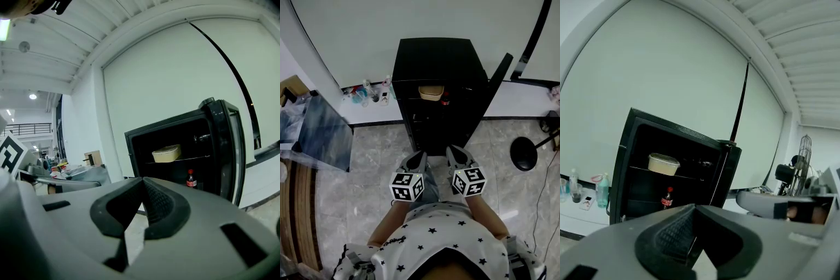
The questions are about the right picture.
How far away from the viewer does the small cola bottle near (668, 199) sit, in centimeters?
46.6 cm

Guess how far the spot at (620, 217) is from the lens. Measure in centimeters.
24.3 cm

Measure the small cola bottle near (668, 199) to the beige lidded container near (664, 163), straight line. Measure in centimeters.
26.8 cm

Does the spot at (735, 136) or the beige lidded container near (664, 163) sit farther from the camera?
the spot at (735, 136)

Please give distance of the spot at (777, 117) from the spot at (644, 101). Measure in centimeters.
265.1 cm

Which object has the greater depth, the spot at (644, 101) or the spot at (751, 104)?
the spot at (751, 104)

